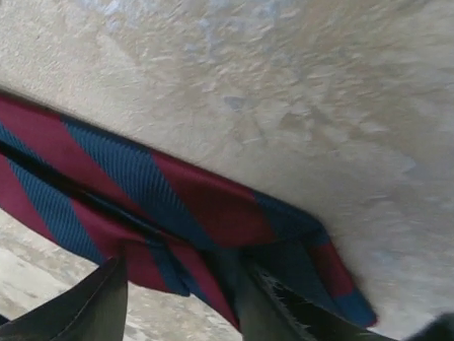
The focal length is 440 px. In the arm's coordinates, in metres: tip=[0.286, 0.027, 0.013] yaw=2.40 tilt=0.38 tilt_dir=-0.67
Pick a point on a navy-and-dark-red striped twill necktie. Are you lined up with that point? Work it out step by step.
Navy-and-dark-red striped twill necktie: at (114, 199)
Where the gripper would land: (185, 253)
Offset right in the picture: about -0.026 m
Offset up in the picture: about 0.015 m
Picture right, in the arm's axes = (cos(yaw), sin(yaw)) = (cos(2.40), sin(2.40)) = (-0.737, 0.675)
Picture up, in the arm's axes = (-sin(yaw), cos(yaw)) = (-0.675, -0.737)
Move = offset right * picture right + offset up * picture up = -0.026 * (-0.737, 0.675) + 0.015 * (-0.675, -0.737) = (0.009, -0.029) m
Goal = tip + move = (0.286, 0.027) + (0.009, -0.029) = (0.295, -0.002) m
Distance to move = sqrt(0.009^2 + (-0.029)^2) = 0.030 m
Lined up (within 0.02 m)? 0.030 >= 0.02, so no
